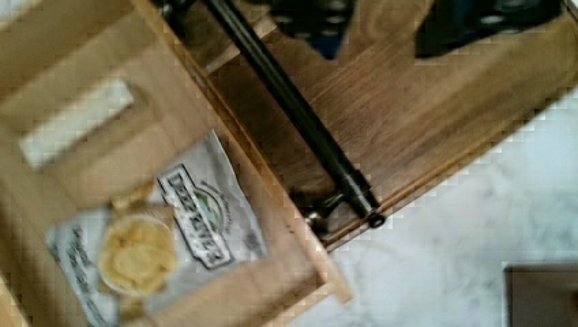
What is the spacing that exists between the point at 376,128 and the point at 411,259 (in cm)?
13.5

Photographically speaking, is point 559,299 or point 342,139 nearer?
point 559,299

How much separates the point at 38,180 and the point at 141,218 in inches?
5.13

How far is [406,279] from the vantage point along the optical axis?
1.376 ft

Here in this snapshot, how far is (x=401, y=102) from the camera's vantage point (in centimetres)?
42.0

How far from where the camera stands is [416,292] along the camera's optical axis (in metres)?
0.418

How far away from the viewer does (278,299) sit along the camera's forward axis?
391 millimetres

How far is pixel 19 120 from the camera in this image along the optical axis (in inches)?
16.83

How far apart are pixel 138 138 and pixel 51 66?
0.114 m

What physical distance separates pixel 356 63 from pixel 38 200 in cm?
34.6

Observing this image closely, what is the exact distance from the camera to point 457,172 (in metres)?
0.409

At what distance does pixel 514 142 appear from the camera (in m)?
0.420

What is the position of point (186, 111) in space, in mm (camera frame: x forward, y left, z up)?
(420, 109, 48)

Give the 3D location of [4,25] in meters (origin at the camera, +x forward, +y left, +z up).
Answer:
(0.350, 0.243, 0.112)

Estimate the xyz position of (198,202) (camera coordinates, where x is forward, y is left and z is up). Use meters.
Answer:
(0.381, 0.088, -0.039)

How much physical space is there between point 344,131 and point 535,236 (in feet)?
0.698

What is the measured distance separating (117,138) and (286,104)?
0.601 feet

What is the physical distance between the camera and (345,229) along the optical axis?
41.2 cm

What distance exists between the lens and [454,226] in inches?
16.53
